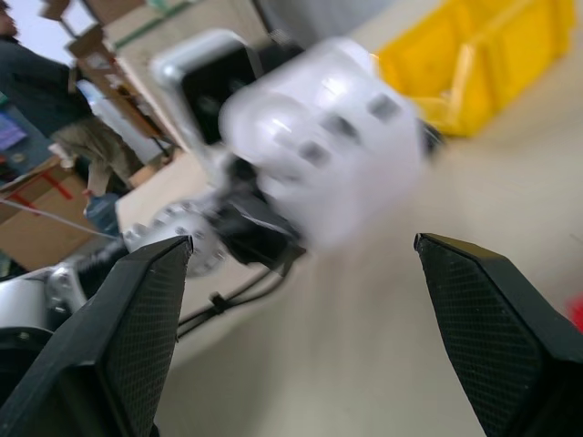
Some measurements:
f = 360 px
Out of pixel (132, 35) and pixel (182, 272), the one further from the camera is pixel (132, 35).
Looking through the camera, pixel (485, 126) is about 12.1 inches away.
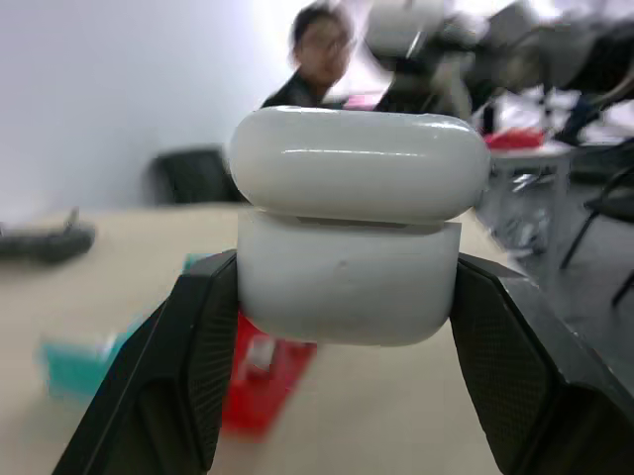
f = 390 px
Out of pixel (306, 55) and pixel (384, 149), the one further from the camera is pixel (306, 55).
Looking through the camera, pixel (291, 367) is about 11.5 inches away.
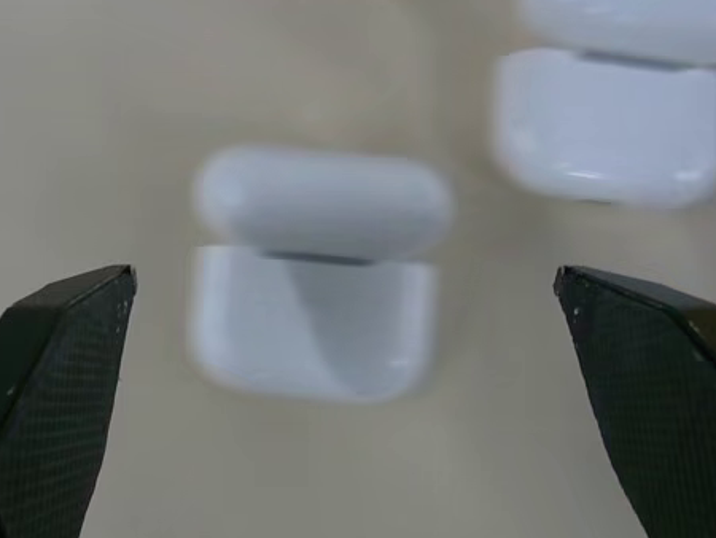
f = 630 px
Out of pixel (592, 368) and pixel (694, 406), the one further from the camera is pixel (592, 368).
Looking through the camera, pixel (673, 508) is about 3.0 inches away.
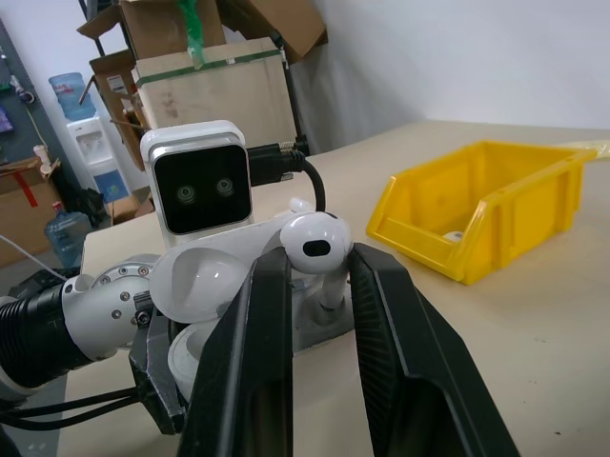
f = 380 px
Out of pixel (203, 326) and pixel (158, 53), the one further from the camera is pixel (158, 53).
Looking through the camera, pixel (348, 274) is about 4.0 inches away.
